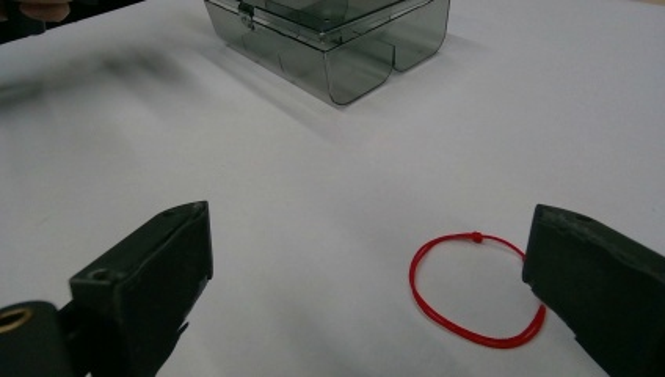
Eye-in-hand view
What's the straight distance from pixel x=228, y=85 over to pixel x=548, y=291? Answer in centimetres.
27.1 centimetres
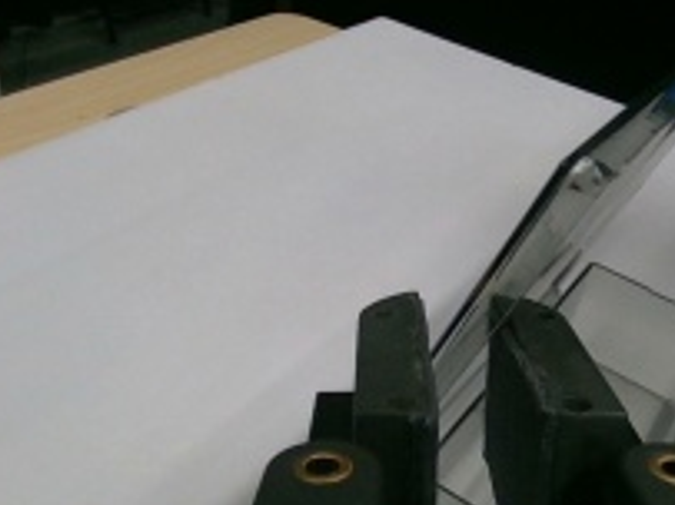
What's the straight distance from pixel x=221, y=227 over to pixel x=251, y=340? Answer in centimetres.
8.2 centimetres
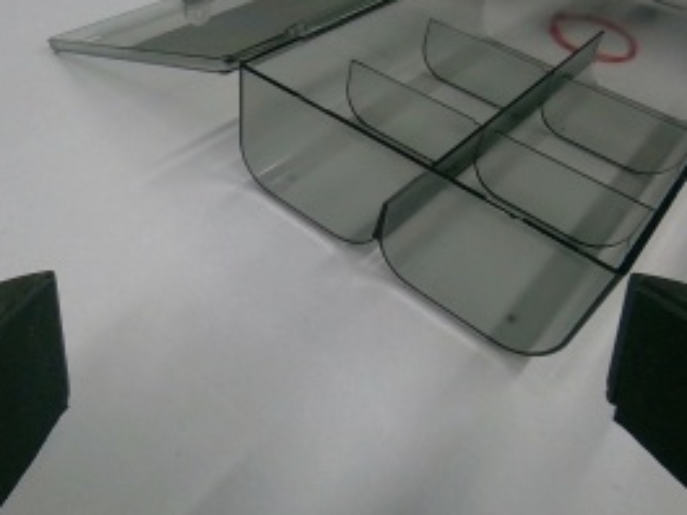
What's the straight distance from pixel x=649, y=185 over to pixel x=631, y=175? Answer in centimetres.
0.8 centimetres
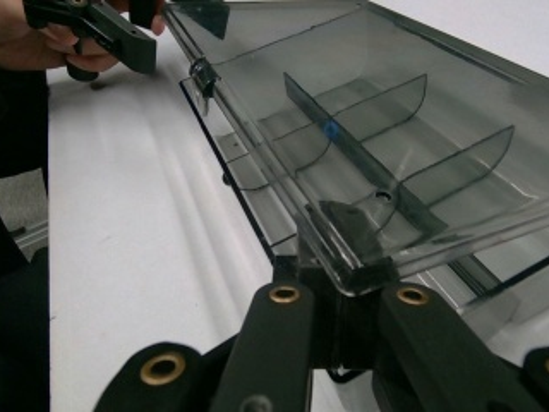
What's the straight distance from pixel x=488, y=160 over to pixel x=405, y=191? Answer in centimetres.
4.9 centimetres
